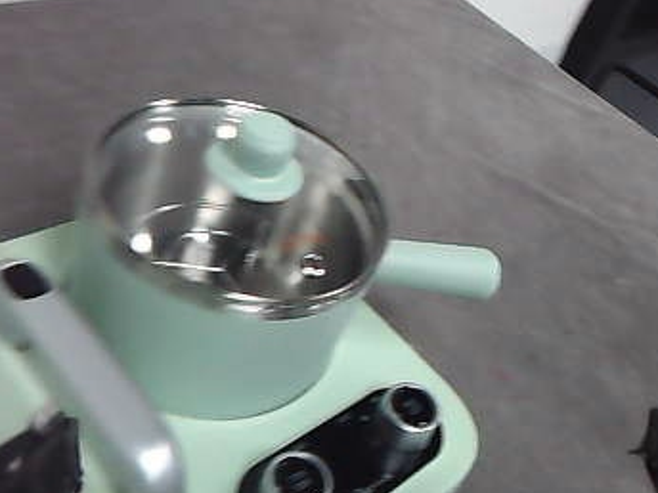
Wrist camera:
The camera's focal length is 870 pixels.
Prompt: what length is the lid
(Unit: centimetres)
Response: 15.3 centimetres.

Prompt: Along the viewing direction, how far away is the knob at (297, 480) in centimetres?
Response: 41.2 centimetres.

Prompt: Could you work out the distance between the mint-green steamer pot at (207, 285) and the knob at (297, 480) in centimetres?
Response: 10.4 centimetres.

